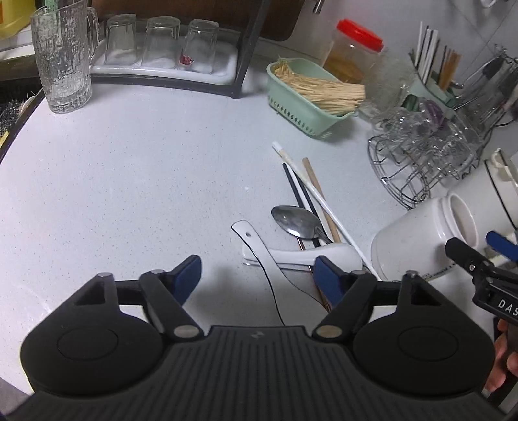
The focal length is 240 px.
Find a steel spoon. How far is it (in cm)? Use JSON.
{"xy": [297, 221], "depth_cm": 26.7}
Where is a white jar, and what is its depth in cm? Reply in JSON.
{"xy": [412, 243], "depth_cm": 21.9}
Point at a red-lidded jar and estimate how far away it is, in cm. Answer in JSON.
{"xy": [356, 47], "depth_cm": 32.5}
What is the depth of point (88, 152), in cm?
23.0
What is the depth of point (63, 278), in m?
0.16
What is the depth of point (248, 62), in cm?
29.5
